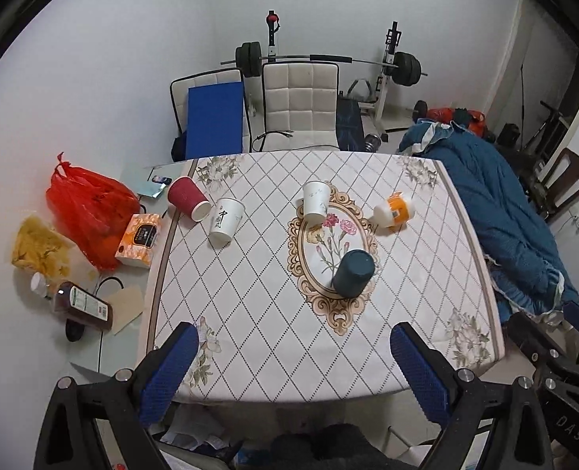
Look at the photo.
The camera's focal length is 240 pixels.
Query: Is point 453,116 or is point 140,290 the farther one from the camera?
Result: point 453,116
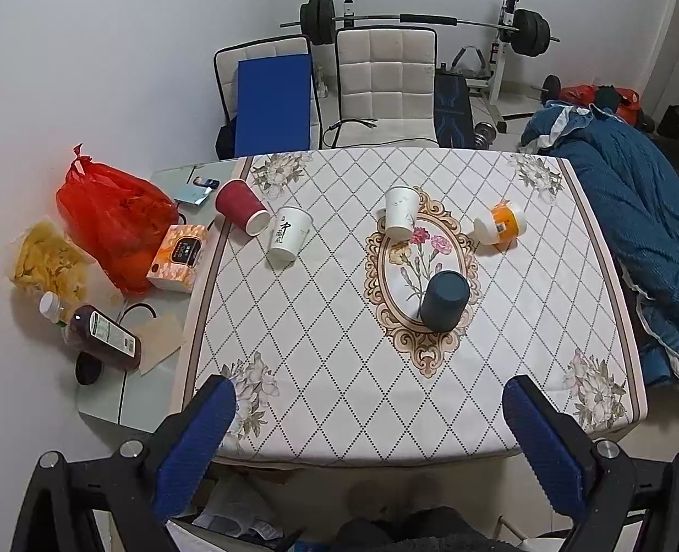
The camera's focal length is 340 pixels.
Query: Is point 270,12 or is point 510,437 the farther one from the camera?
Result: point 270,12
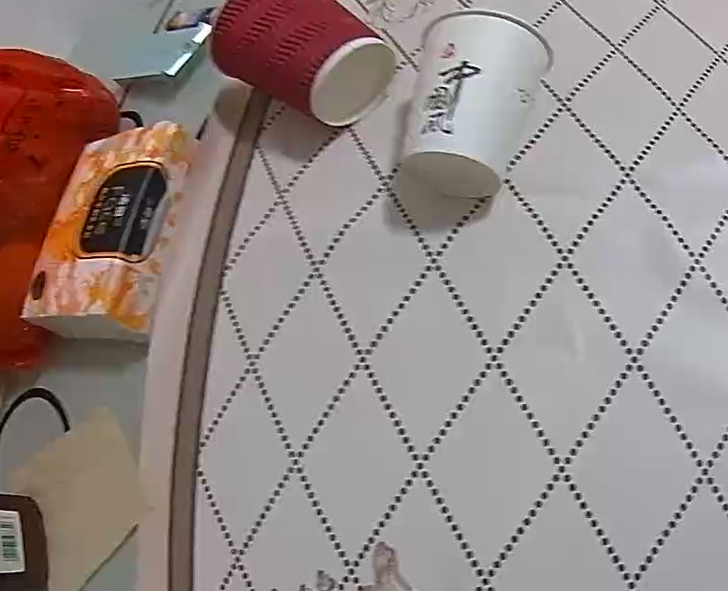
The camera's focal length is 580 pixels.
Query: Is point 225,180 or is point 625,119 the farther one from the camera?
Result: point 225,180
